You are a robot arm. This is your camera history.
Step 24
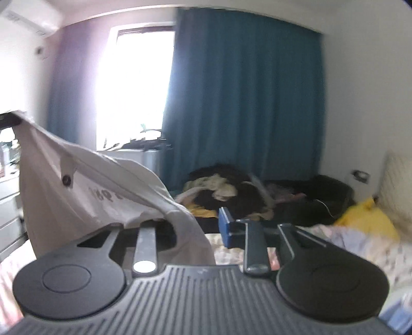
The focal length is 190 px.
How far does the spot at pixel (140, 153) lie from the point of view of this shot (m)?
Depth: 1.86 m.

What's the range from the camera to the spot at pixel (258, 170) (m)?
Approximately 1.80 m.

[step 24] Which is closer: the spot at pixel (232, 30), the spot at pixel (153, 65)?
Closer: the spot at pixel (232, 30)

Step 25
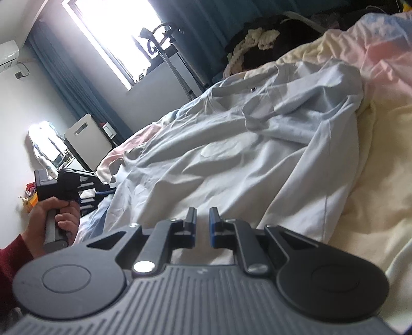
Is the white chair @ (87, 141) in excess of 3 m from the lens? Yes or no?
No

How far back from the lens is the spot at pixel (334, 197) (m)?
0.12 m.

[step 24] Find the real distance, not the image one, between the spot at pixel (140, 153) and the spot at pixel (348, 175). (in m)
Just about 2.01 m.

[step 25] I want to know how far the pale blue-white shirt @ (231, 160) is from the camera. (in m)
The depth is 0.25 m.

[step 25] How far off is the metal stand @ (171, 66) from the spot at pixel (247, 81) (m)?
Straight line: 0.95 m.

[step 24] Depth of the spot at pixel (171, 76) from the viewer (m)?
Close to 1.64 m.

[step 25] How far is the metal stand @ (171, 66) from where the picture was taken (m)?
Estimated at 1.19 m.

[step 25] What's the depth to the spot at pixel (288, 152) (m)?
Its depth is about 0.20 m.

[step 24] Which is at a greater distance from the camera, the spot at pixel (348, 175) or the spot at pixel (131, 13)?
It's the spot at pixel (131, 13).

